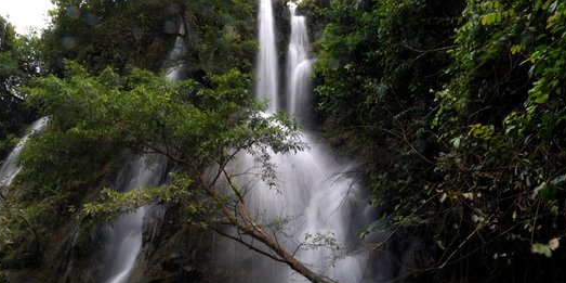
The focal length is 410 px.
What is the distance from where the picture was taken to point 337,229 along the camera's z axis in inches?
314

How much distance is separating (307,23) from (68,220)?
1103 centimetres

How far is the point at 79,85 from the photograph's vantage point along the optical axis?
7492 millimetres

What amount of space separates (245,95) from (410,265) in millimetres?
3998

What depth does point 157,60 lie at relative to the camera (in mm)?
15789

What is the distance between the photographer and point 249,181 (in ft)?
28.5

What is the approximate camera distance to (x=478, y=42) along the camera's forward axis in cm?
464

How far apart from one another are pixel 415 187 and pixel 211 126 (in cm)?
331

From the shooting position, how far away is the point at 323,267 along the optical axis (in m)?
7.13

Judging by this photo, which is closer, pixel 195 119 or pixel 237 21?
pixel 195 119

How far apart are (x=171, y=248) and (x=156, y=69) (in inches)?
348

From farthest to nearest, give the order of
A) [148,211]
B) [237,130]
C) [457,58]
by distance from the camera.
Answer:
1. [148,211]
2. [237,130]
3. [457,58]

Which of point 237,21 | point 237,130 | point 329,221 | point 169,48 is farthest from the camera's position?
point 169,48

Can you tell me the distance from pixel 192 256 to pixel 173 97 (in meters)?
3.08

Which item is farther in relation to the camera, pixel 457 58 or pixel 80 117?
pixel 80 117

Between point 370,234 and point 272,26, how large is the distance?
36.2 feet

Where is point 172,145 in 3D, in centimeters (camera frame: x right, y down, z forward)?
(-192, 7, 727)

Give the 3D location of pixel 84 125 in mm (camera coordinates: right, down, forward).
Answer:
(-3546, -296, 7546)

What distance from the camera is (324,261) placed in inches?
285

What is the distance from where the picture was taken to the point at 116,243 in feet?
36.8

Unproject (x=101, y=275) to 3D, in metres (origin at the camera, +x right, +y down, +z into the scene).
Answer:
(-4.49, 3.32, 10.51)

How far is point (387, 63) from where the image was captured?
23.3 ft

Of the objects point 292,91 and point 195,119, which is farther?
point 292,91
